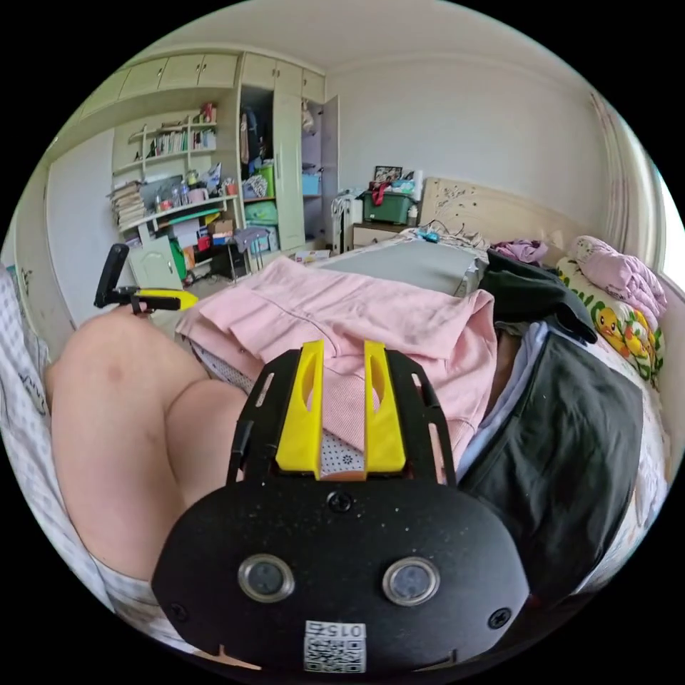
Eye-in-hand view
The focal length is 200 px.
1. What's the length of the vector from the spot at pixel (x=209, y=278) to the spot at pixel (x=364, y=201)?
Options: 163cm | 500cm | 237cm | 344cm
237cm
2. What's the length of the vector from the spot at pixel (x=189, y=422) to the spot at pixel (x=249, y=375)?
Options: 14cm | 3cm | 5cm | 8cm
14cm
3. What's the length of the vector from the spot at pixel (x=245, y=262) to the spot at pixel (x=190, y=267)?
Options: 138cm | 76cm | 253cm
76cm
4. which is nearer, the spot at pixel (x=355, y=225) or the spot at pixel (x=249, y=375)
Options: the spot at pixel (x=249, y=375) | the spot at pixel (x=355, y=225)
the spot at pixel (x=249, y=375)
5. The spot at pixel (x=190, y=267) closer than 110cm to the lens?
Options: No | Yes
No
